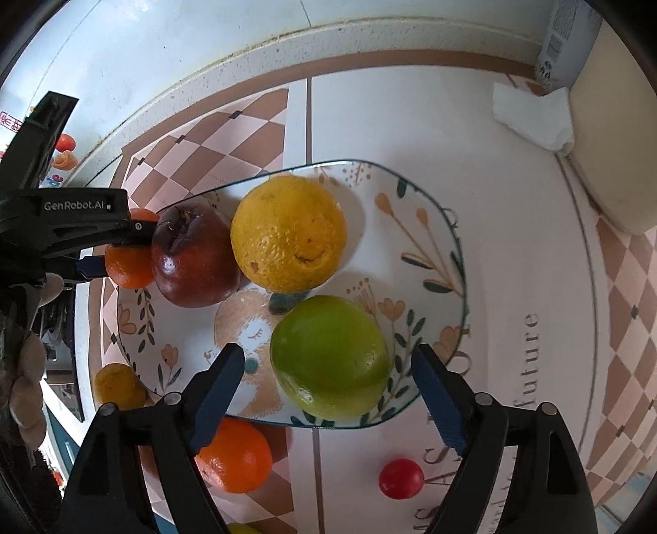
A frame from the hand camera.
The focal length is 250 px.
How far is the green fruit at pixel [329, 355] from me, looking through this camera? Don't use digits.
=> ten centimetres
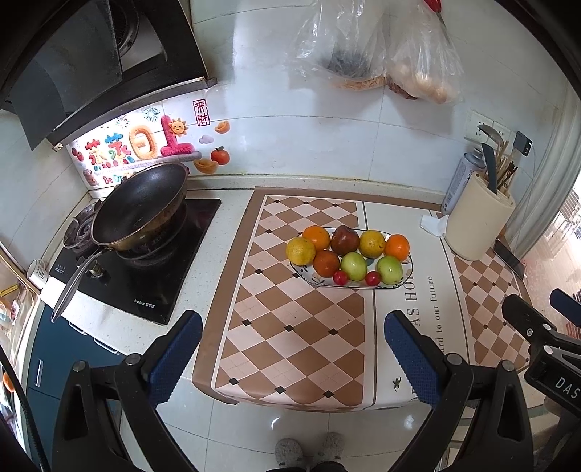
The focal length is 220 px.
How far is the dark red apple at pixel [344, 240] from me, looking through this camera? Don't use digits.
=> forty-five centimetres
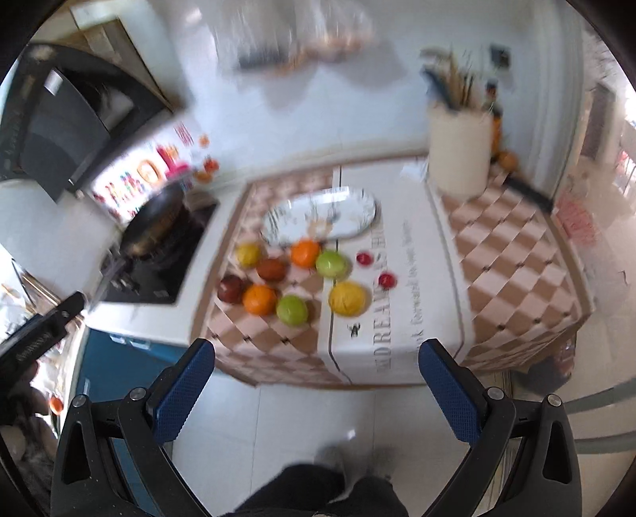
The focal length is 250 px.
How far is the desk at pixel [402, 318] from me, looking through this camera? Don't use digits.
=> thirty-nine centimetres
